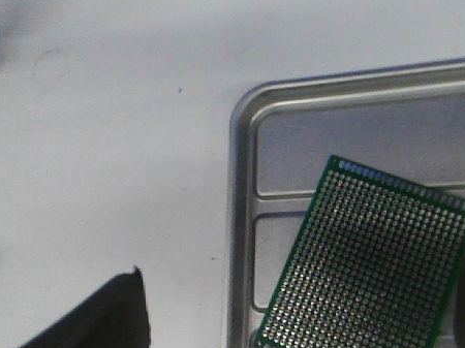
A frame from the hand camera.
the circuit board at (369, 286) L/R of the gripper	Right.
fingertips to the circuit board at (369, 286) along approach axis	64 mm.
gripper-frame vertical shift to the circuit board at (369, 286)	38 mm down.
